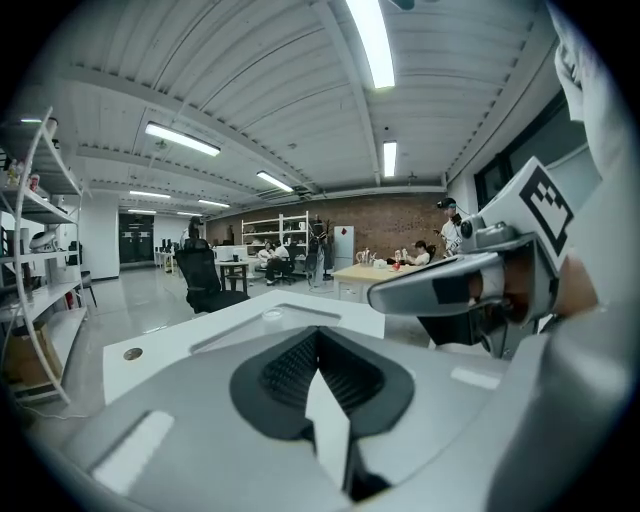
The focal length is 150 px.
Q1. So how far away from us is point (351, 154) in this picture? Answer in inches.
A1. ~101.0 in

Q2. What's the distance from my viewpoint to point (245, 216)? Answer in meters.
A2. ~5.683 m

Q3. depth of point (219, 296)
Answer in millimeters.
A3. ~1413 mm

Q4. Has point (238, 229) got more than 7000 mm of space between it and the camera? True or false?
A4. false

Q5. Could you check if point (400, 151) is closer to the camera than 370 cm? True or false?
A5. true

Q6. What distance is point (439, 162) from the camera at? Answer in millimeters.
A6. ~2350 mm

